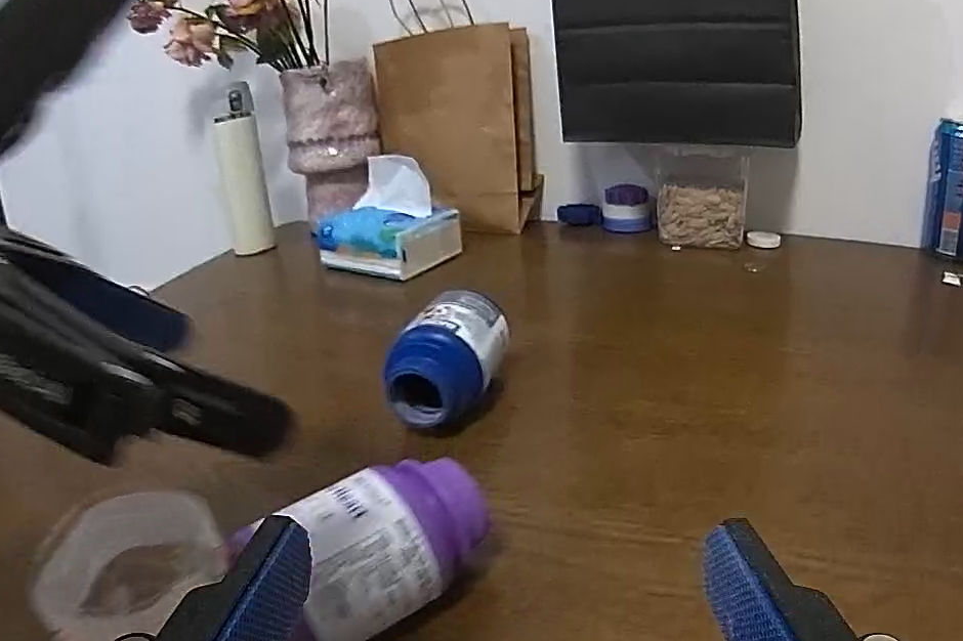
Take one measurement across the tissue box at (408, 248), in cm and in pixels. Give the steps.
Physical span ≈ 13.5 cm
Edge pixels: (343, 269), (460, 232)
Apparent span = √((460 − 343)² + (269 − 232)²) = 123 px
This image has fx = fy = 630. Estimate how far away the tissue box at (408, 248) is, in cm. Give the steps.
Distance from the camera = focal length × physical span ÷ apparent span = 630 × 13.5 ÷ 123 = 69.1 cm
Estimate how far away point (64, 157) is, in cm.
115.3
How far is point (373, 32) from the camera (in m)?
0.786
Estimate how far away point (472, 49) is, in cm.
71.0
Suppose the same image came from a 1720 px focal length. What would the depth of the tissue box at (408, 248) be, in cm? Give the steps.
Distance from the camera = focal length × physical span ÷ apparent span = 1720 × 13.5 ÷ 123 = 188.8 cm
